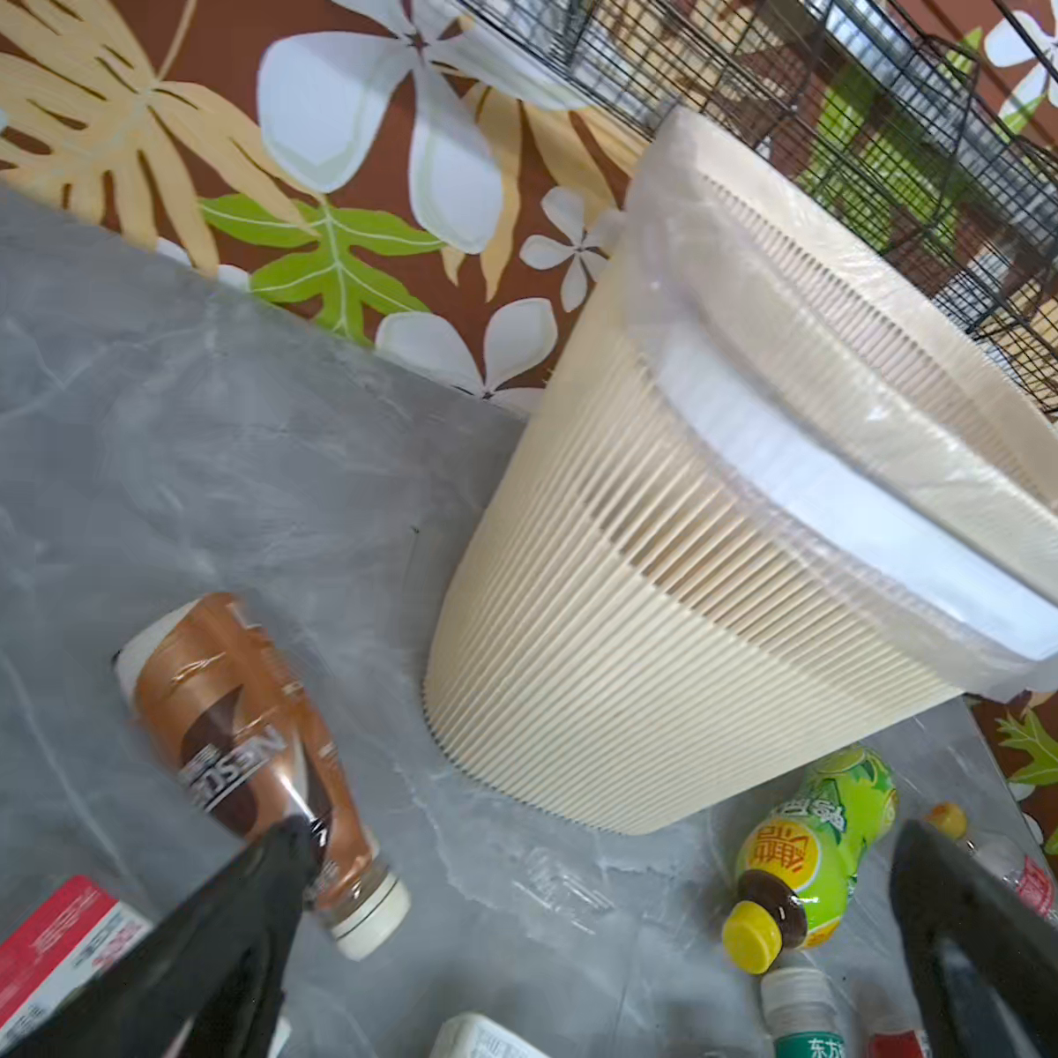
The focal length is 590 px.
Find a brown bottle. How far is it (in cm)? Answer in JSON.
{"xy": [220, 703], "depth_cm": 24.8}
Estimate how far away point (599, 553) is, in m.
0.23
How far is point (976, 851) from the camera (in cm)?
51.6
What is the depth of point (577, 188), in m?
0.48
